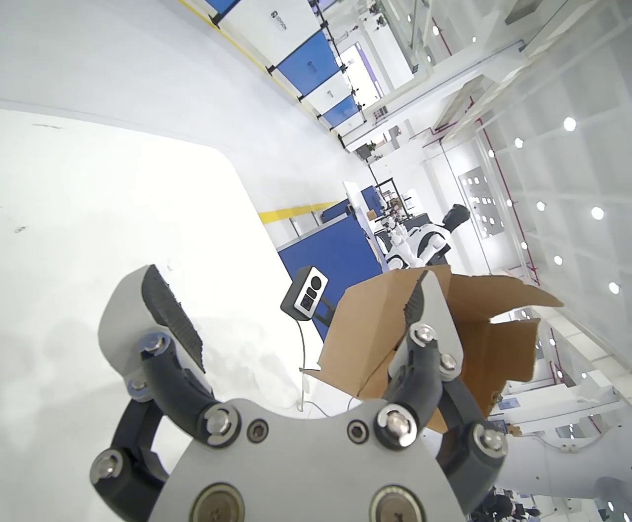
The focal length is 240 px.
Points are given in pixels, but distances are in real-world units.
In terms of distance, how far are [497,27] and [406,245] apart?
5.349 metres

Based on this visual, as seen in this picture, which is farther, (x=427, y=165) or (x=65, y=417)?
(x=427, y=165)

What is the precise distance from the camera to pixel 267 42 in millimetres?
3126

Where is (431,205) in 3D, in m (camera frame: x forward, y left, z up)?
(6.347, -3.358, 1.677)

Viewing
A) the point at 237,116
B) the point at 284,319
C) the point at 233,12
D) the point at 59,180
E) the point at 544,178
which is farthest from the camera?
the point at 544,178

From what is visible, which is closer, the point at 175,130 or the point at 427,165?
the point at 175,130

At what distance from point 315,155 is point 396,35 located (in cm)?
391.0

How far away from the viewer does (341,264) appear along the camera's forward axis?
1128 mm

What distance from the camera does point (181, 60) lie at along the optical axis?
5.887 feet

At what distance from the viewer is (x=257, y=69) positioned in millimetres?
3285

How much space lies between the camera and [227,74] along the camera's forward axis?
95.02 inches

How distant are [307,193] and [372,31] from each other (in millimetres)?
5074

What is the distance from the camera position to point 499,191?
586.5 cm

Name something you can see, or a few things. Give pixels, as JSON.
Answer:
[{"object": "carton", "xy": [469, 336]}]

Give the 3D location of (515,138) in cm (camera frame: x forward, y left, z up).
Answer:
(522.4, -491.0, 304.7)

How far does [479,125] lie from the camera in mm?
5934

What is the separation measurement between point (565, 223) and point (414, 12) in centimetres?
558.8

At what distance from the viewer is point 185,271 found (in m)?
0.361
